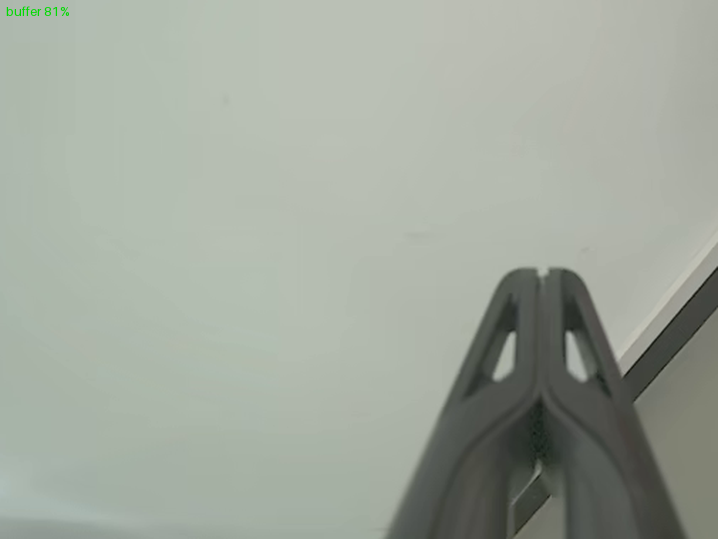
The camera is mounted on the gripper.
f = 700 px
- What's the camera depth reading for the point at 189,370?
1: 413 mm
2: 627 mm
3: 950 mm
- 3
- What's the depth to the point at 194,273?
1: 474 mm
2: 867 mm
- 2
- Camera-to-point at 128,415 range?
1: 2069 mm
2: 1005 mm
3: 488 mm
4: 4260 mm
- 2
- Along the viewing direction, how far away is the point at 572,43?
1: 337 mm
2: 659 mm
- 2
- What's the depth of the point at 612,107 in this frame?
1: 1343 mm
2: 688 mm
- 2
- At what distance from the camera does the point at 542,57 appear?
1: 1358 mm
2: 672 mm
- 2
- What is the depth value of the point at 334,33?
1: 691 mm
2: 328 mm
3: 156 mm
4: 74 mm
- 1
